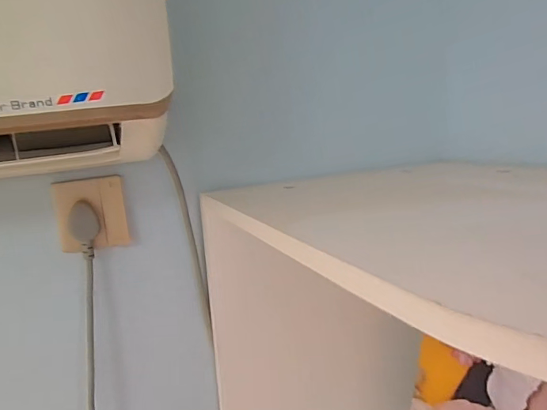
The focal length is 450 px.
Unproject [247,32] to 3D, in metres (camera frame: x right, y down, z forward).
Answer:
(-0.046, -0.245, 0.668)

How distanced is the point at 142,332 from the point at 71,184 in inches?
9.32

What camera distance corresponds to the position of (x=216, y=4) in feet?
2.13

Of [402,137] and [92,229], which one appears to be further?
[402,137]

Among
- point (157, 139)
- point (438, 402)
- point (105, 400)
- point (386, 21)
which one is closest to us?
point (157, 139)

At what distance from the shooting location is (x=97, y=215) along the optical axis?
0.52 metres

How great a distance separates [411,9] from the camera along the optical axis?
67.1 cm

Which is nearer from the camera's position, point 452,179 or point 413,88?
point 452,179

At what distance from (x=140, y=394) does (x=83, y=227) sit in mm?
271

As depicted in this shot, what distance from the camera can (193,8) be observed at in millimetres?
638

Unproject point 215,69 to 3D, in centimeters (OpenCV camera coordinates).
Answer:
(-9.1, -19.3, 65.6)

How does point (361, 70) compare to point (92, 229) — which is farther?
point (361, 70)

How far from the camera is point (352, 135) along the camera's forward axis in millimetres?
719

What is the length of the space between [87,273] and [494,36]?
587mm

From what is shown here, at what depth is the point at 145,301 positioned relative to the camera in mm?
602

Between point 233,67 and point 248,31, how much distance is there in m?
0.05

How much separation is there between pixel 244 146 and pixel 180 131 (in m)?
0.10

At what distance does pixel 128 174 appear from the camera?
543mm

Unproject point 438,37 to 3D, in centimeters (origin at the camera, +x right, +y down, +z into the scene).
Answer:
(20.6, -21.8, 66.9)

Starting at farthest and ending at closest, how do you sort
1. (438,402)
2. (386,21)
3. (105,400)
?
(386,21)
(438,402)
(105,400)

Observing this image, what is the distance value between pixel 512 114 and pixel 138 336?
0.57 metres

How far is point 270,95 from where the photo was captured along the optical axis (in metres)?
0.69

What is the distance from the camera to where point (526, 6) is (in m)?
0.62
